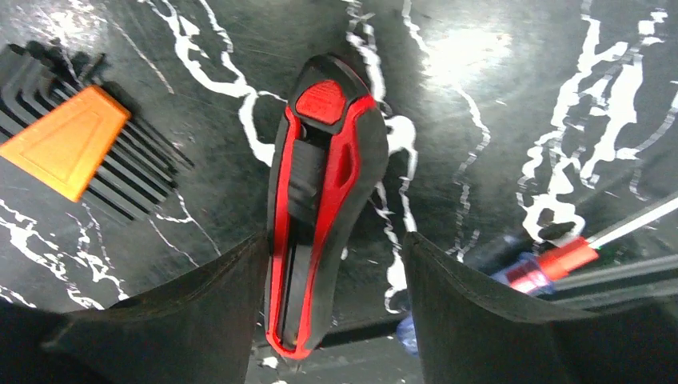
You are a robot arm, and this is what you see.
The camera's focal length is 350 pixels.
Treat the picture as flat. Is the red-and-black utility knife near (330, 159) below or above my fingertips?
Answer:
Above
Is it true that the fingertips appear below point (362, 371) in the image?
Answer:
No
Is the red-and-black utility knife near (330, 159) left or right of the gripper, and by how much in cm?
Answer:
Right by 0.5 cm
